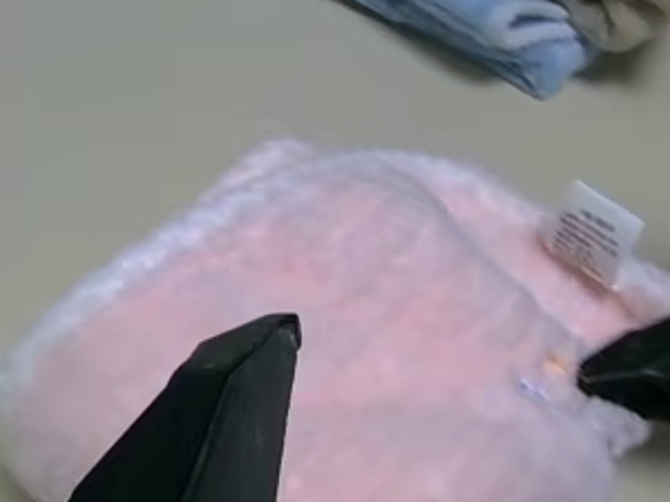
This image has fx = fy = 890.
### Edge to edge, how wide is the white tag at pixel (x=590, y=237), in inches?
It's about 1.0 inches across.

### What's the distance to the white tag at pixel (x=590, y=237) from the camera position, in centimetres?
About 27.3 centimetres.

